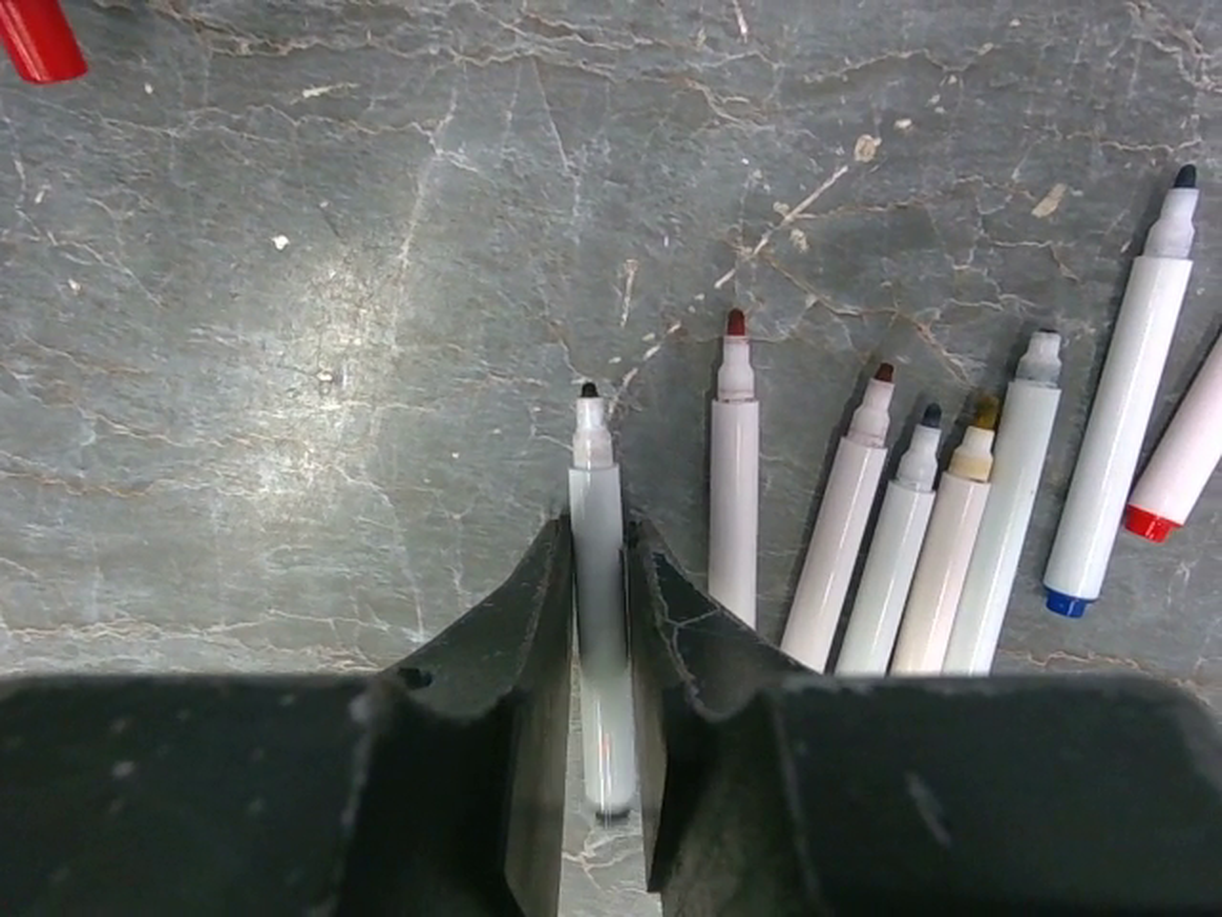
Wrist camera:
Input: How long is the pen located at 1156,287, measured along its longest visible side? Answer in cm.
Output: ~8.6 cm
Input: How far from the camera would you say the pen located at 1156,287 is? Answer in cm.
Output: ~13.5 cm
